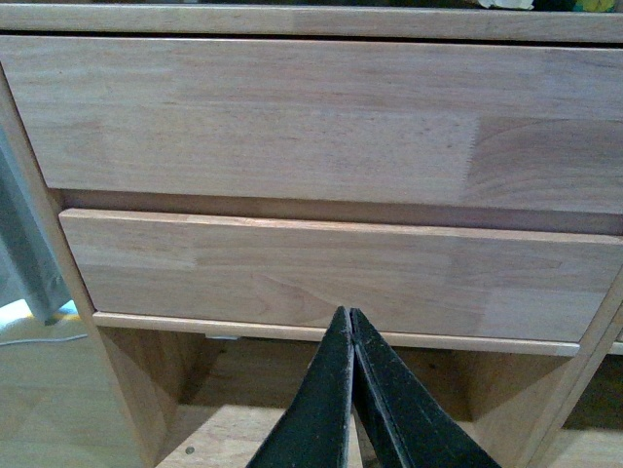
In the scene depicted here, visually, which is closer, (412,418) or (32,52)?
(412,418)

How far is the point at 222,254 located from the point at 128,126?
0.143 m

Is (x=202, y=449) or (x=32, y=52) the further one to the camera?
(x=202, y=449)

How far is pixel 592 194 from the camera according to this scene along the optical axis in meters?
0.333

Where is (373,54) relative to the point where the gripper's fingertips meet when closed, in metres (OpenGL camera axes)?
(0.037, 0.157, -0.182)

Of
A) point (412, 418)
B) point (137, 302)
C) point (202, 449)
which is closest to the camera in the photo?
point (412, 418)

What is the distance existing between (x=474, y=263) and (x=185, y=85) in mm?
303

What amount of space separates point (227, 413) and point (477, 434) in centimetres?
45.5

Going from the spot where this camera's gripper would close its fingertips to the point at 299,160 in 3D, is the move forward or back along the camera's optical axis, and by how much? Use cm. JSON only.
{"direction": "forward", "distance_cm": 23.0}

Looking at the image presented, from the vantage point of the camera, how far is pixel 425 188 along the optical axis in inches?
13.36

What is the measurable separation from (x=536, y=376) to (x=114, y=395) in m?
0.568

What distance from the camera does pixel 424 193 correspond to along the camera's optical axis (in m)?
0.342

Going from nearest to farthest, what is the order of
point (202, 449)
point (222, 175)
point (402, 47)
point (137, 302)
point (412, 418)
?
point (412, 418) → point (402, 47) → point (222, 175) → point (137, 302) → point (202, 449)

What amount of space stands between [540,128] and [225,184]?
265 mm

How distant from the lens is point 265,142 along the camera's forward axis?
32.5cm

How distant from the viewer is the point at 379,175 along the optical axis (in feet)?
1.099

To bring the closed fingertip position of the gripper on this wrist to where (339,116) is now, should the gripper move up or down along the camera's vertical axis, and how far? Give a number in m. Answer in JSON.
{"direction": "up", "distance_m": 0.119}

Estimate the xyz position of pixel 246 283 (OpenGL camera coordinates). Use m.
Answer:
(-0.067, -0.046, -0.405)

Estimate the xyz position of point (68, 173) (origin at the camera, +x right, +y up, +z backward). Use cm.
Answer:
(-22.1, 6.0, -35.2)

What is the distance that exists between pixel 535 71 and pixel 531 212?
0.125m

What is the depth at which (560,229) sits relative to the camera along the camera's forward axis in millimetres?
363

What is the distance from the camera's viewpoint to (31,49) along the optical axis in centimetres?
29.6

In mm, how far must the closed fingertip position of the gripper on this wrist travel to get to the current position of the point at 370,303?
316

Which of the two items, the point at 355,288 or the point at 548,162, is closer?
the point at 548,162

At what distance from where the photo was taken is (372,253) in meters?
0.376

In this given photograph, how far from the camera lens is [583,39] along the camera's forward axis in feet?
0.889

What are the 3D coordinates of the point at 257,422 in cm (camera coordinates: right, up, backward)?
(-9.7, -33.2, -70.2)
